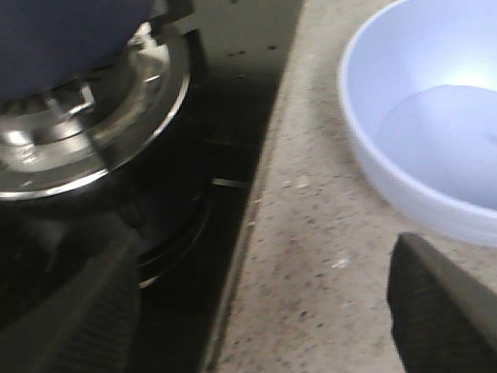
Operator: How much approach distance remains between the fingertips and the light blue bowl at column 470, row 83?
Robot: About 206 millimetres along the axis.
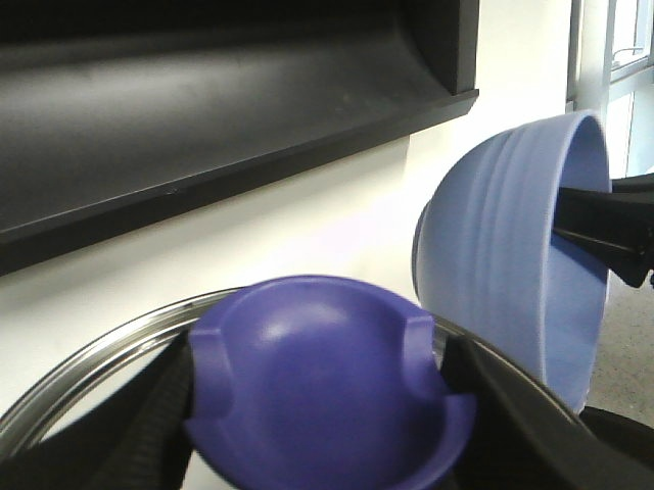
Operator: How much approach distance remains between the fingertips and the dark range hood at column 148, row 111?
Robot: About 194 millimetres along the axis.
